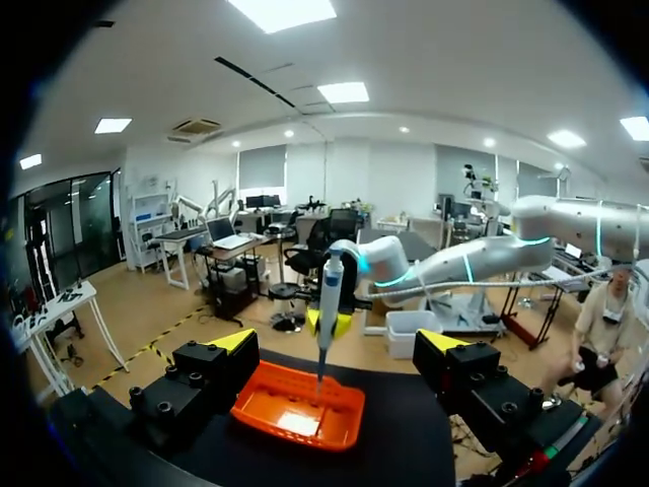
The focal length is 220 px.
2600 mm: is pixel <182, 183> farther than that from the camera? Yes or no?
Yes.

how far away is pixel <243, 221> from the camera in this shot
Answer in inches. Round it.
Approx. 203 in.

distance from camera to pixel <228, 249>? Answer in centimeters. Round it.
Approx. 181 cm.

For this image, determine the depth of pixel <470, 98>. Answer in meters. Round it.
Approx. 1.80 m.

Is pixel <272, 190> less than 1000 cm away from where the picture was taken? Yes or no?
Yes.

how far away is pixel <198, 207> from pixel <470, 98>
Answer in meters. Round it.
Approx. 3.70 m.

